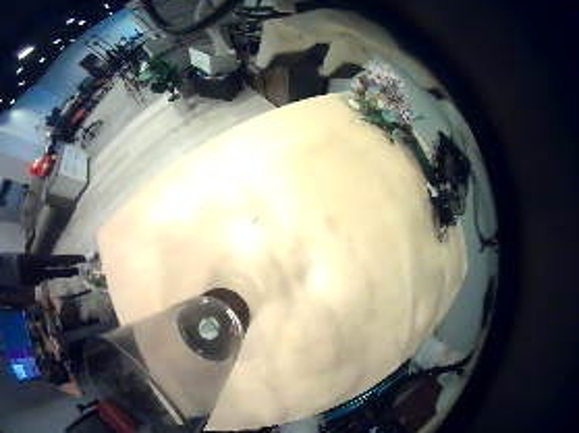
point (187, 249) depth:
0.27 m
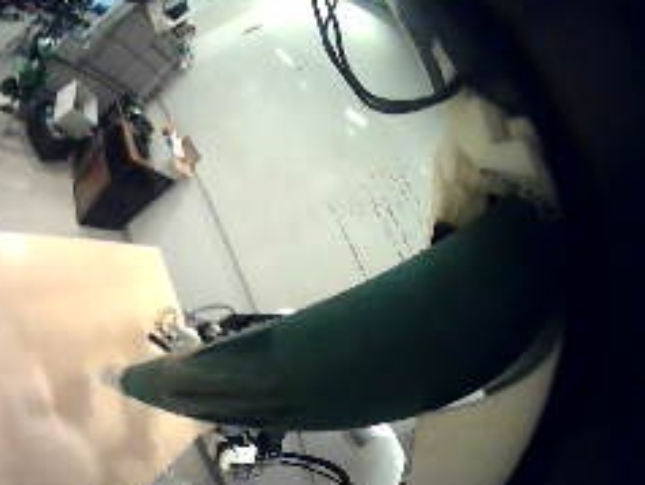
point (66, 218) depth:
0.60 m
